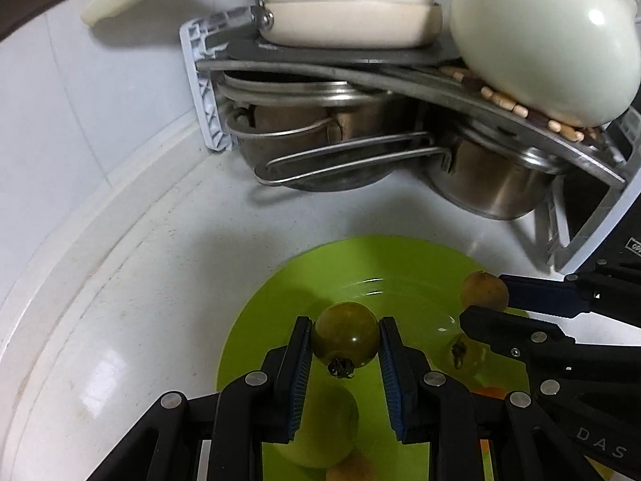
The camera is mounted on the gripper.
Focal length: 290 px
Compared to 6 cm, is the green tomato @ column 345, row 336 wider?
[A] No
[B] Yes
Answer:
[A] No
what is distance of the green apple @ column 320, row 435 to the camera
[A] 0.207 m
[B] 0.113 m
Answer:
[B] 0.113 m
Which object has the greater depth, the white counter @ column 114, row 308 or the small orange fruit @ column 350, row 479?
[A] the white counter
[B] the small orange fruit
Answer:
[A] the white counter
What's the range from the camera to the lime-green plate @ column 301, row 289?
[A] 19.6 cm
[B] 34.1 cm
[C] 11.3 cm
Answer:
[A] 19.6 cm
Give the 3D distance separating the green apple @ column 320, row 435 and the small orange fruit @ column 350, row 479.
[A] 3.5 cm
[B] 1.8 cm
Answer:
[A] 3.5 cm
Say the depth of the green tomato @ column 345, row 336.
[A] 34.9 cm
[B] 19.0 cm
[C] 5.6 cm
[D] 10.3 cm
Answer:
[D] 10.3 cm
